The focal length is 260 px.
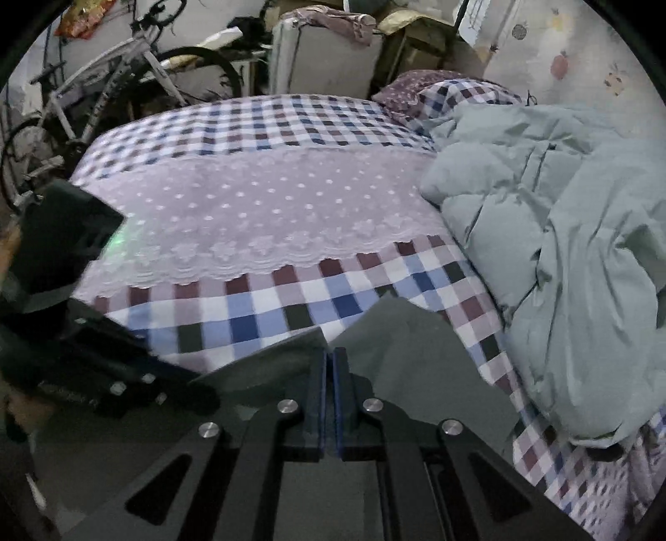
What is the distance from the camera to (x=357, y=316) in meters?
0.234

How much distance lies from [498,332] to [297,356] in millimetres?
228

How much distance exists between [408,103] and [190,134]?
0.523m

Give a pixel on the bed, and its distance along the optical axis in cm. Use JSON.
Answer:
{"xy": [266, 233], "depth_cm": 27.2}

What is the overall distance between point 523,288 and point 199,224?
357 millimetres

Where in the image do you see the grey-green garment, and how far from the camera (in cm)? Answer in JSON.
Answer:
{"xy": [416, 346], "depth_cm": 21.8}

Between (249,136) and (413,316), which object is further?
(249,136)

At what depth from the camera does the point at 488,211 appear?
0.826 ft

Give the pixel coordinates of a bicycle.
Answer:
(104, 87)

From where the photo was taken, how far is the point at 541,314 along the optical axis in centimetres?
18.2

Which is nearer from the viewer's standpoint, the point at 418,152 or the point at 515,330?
the point at 515,330

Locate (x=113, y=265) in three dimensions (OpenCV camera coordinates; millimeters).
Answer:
(-221, -24, 192)

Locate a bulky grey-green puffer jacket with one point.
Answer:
(561, 258)

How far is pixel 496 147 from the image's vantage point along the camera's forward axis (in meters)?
0.292

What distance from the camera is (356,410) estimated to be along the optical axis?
0.074 m

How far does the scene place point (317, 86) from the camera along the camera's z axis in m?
0.800

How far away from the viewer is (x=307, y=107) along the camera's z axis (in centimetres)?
48.8

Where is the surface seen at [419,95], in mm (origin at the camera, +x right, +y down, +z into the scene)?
(232, -496, 485)

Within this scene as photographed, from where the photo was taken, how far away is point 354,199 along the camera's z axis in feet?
1.070

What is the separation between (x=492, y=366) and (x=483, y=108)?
49.8cm

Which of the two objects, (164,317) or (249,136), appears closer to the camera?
(164,317)
